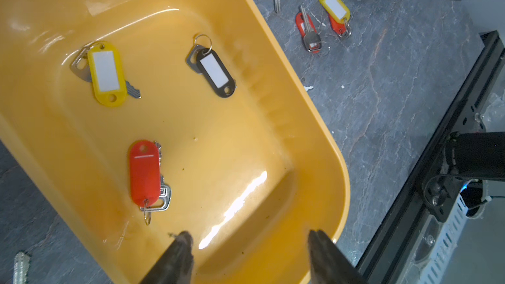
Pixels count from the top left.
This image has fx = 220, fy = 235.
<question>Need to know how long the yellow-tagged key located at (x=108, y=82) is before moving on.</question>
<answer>50 mm</answer>
